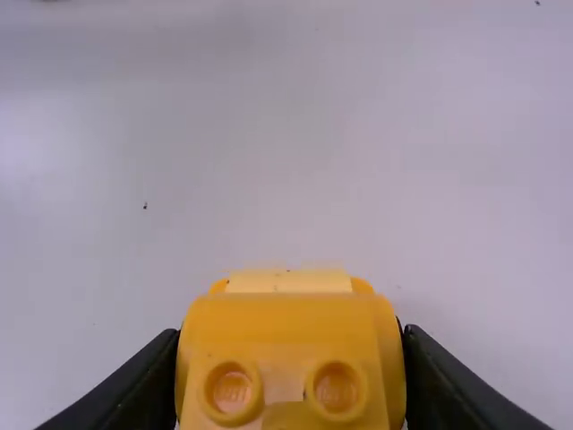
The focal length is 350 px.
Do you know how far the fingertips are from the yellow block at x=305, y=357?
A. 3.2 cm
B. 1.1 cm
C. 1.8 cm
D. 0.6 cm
A.
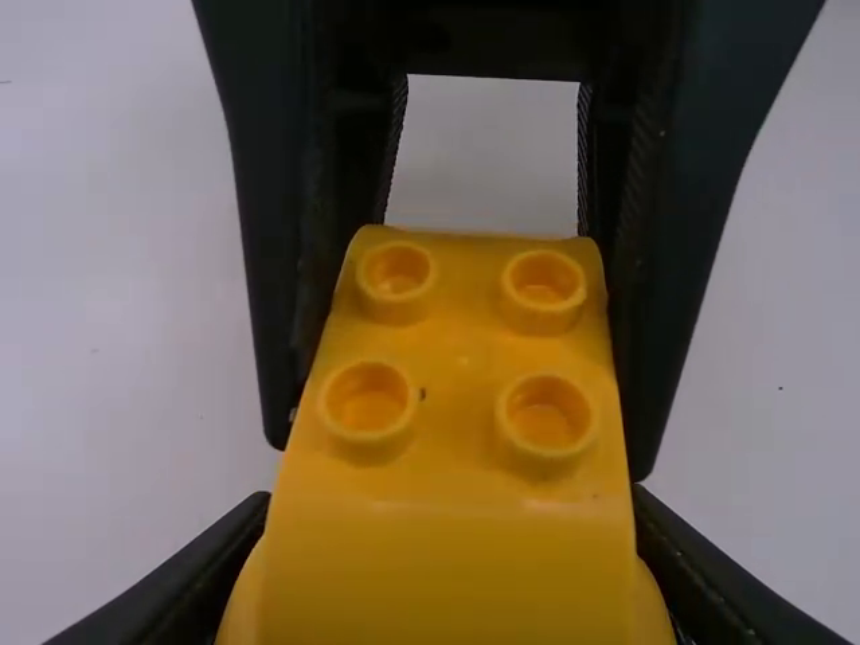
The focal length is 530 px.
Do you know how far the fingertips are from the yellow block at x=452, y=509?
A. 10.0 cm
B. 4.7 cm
B.
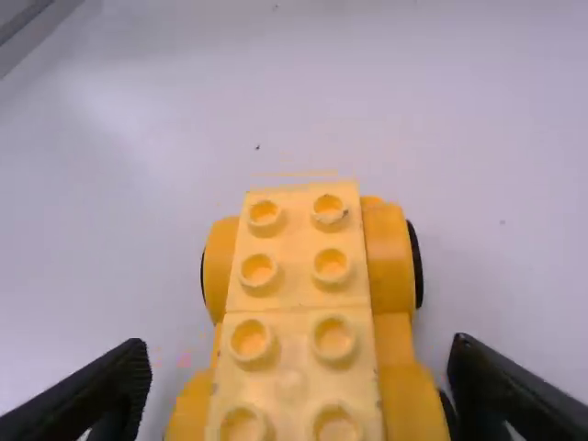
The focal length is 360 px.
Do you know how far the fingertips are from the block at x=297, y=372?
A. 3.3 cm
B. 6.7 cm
A.
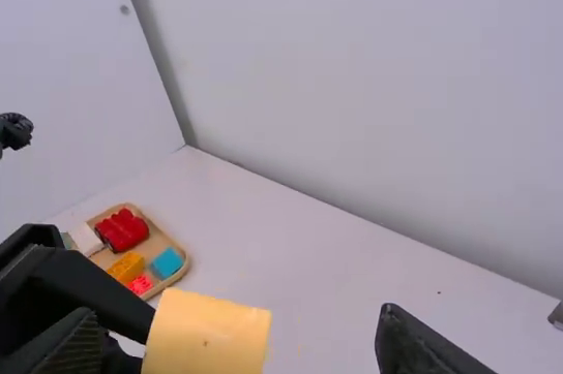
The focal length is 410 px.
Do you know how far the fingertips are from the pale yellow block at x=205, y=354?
1.6 cm
